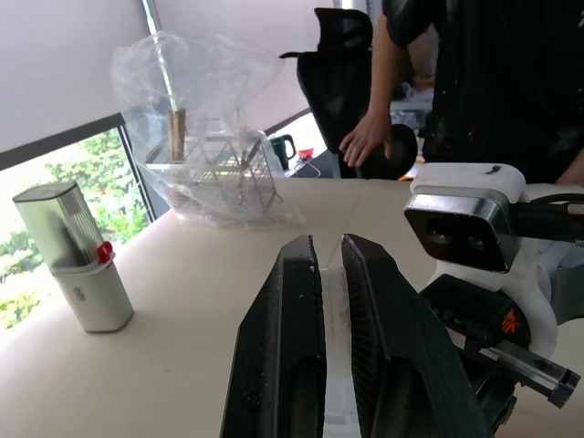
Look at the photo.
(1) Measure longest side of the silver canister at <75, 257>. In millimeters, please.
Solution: roughly 198 mm
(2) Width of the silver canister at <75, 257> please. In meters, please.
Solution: roughly 0.074 m
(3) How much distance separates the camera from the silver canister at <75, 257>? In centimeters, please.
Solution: roughly 42.2 cm
